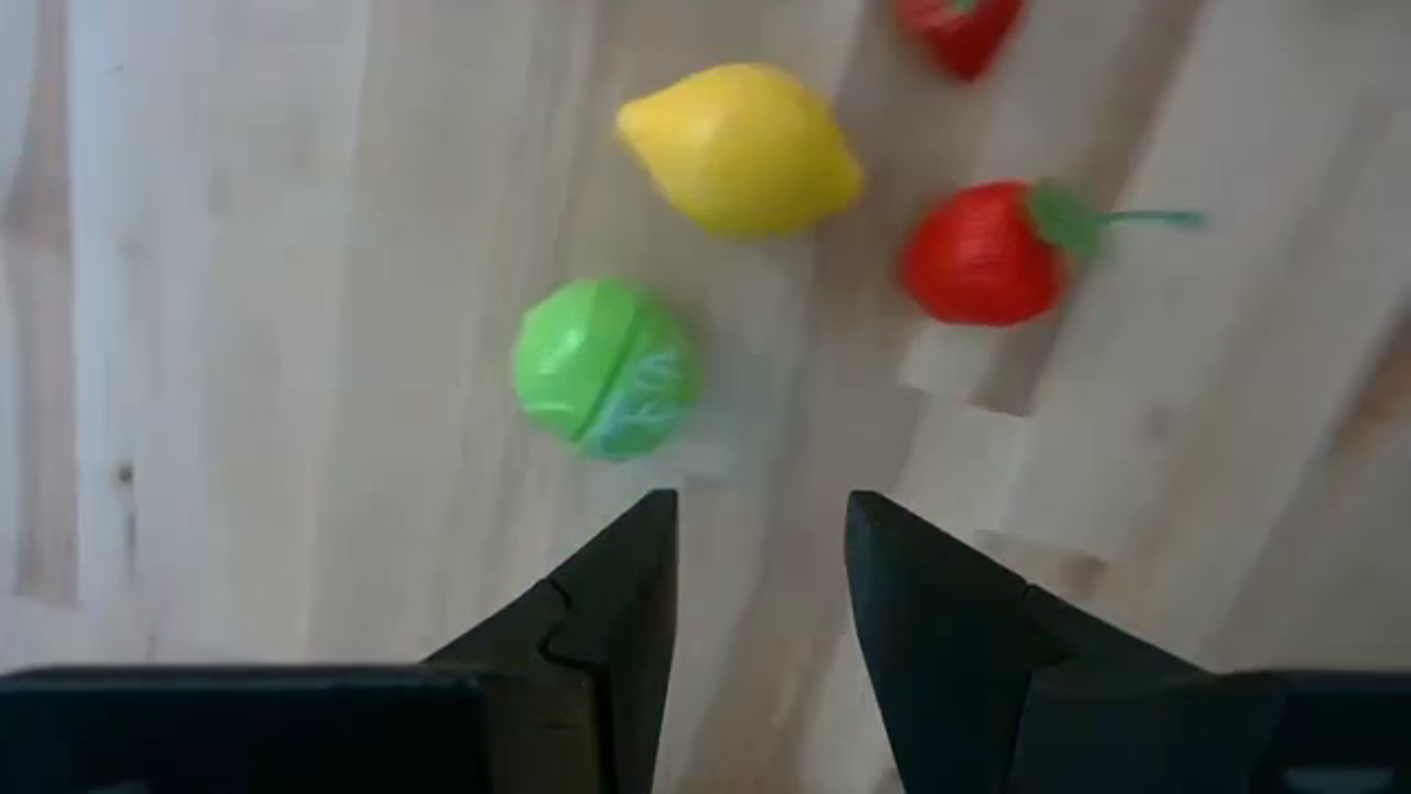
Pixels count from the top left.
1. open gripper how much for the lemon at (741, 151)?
approx. 0.046 m
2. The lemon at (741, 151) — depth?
approx. 0.169 m
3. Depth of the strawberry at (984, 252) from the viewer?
approx. 0.179 m
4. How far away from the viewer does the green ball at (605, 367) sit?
approx. 0.184 m
